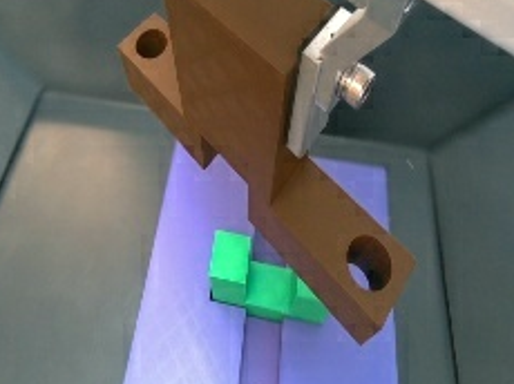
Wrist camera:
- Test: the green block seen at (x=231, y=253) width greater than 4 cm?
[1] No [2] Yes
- 1
